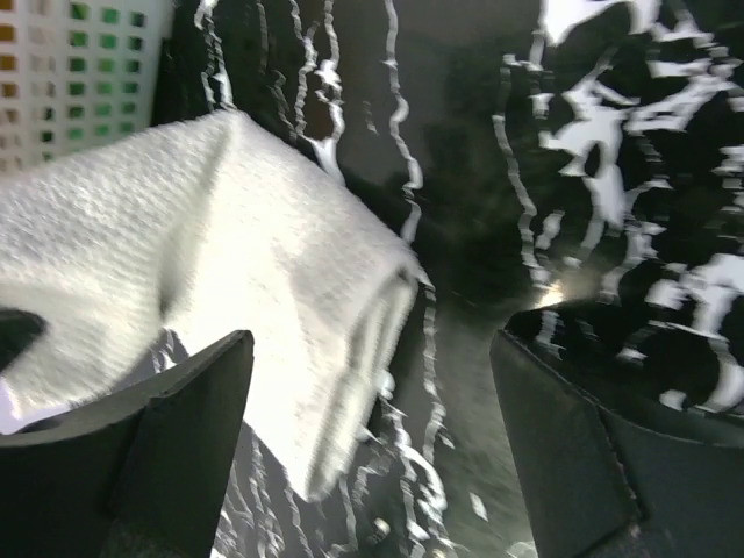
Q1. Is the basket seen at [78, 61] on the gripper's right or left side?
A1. Left for the basket.

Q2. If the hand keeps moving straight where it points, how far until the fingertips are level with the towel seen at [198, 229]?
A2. The towel is 0.069 meters ahead.

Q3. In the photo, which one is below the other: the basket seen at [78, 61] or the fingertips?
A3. The fingertips appear below the basket seen at [78, 61] in the photo.

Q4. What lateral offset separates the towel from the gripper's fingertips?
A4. For the towel: 0.078 meters left.

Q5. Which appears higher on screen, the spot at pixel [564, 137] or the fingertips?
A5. In the photo, the spot at pixel [564, 137] appears higher than the fingertips.

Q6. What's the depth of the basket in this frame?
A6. It's about 0.189 meters away.

